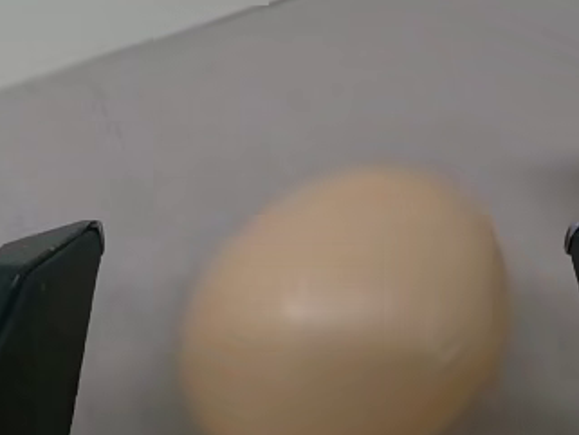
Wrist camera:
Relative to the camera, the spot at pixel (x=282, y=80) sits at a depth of sixteen centimetres.
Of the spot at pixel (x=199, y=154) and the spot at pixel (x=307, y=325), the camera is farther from the spot at pixel (x=199, y=154).
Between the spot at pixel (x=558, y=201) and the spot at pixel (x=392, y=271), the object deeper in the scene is the spot at pixel (x=558, y=201).
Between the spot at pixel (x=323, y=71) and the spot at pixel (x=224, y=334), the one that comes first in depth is the spot at pixel (x=224, y=334).
